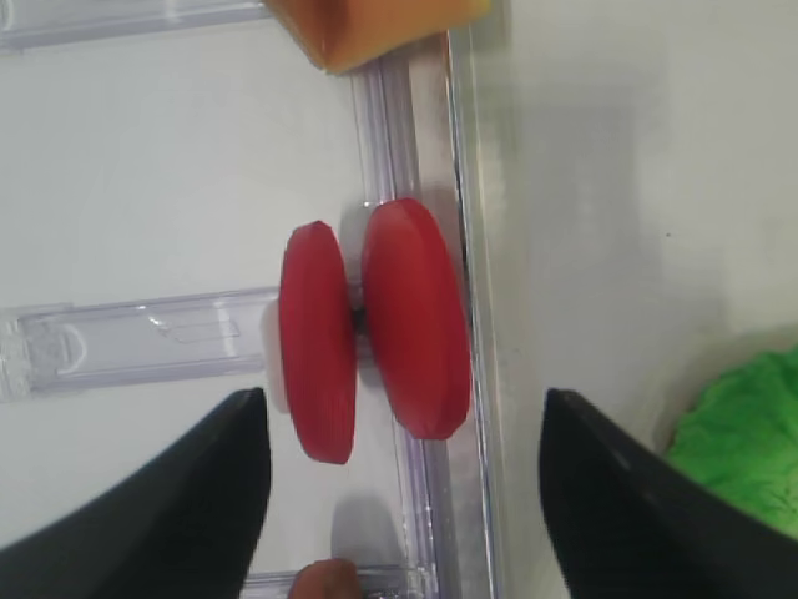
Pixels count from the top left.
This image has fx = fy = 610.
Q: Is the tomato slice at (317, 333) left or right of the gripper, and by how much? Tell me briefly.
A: About 2.5 cm to the left.
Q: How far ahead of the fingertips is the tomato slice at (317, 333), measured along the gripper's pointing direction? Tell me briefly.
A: Something like 5.6 cm.
